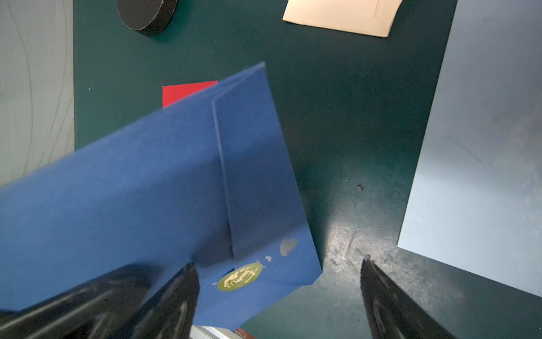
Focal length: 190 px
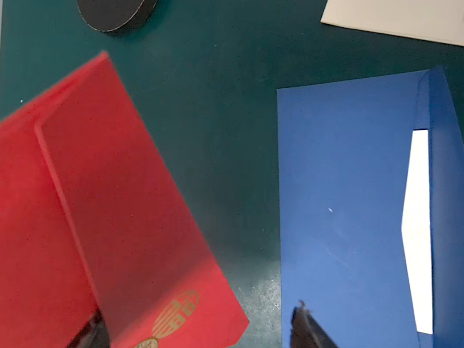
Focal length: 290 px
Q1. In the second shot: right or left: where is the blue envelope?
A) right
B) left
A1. A

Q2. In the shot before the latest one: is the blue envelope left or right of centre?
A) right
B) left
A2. B

